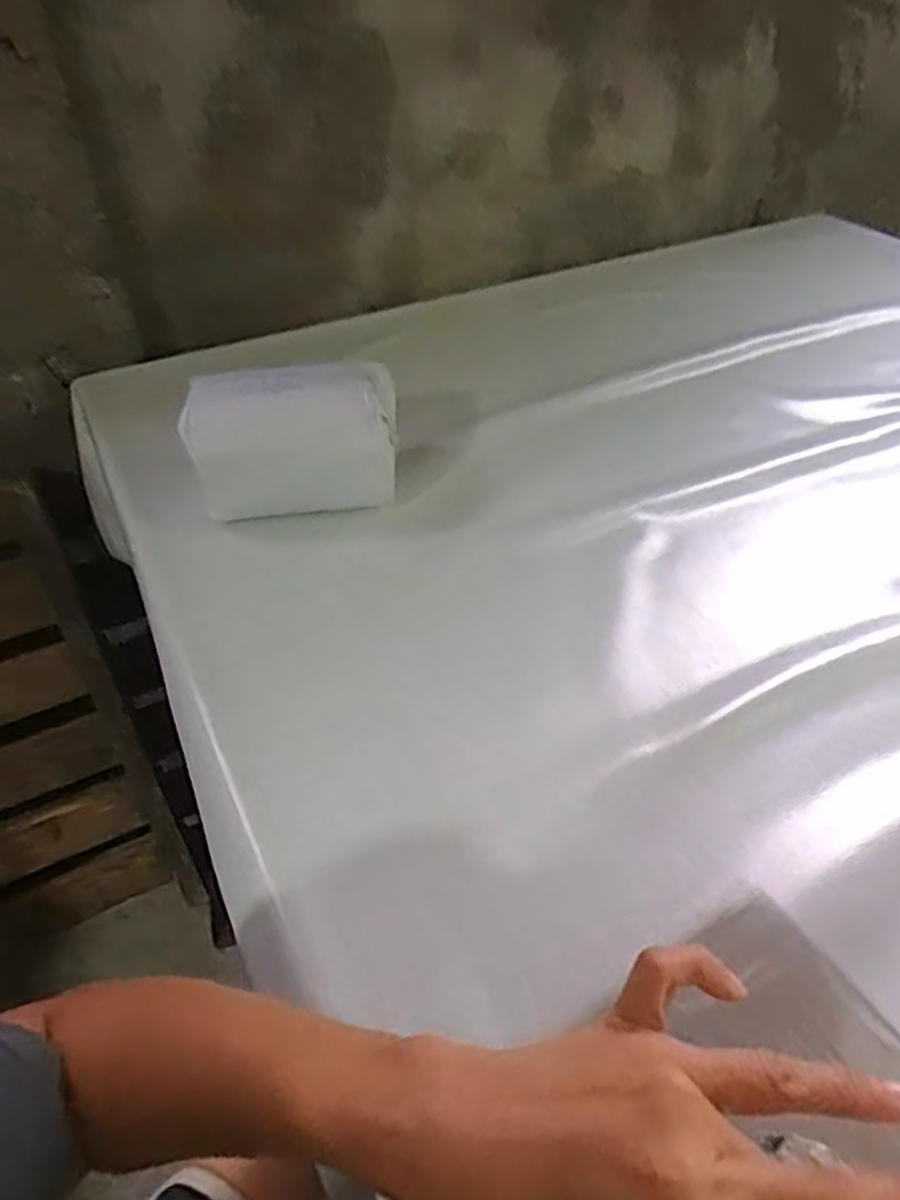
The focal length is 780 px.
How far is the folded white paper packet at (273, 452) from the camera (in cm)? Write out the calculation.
Opposite edges: (179, 437), (396, 437)
Physical size ≈ 20.1 cm
Apparent size = 396 - 179 = 217 px
Distance = focal length · physical size / apparent size = 780 · 20.1 / 217 = 72.2 cm
